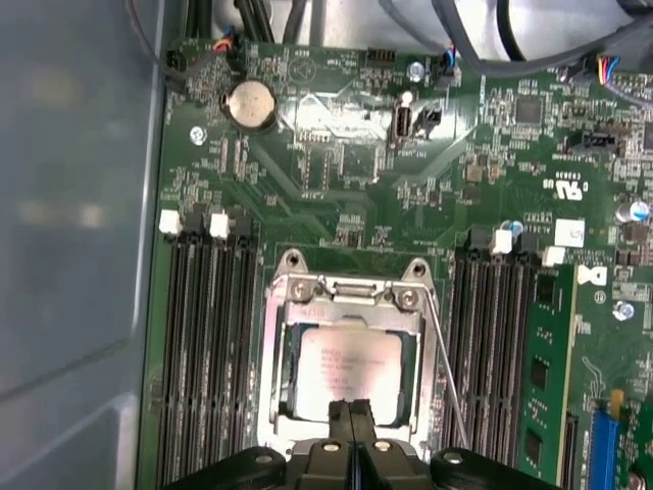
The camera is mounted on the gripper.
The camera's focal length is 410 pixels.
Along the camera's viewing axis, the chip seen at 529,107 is 0.18 m out.
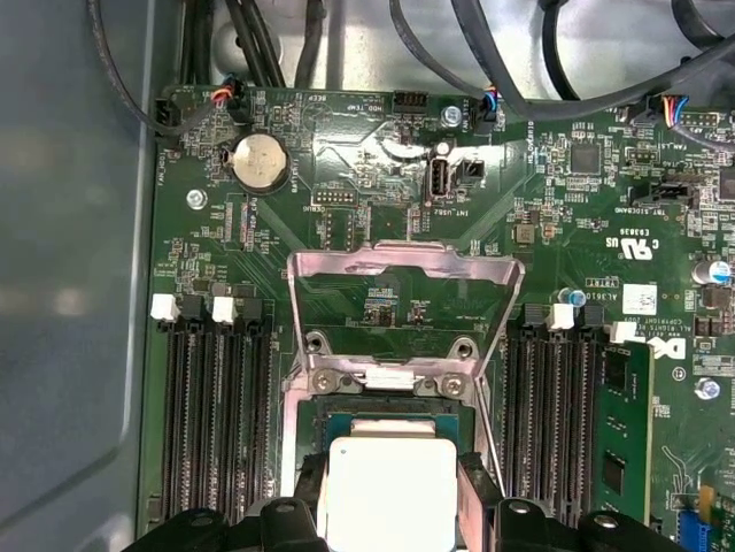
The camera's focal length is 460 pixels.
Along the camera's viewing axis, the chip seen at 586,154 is 0.17 m out.
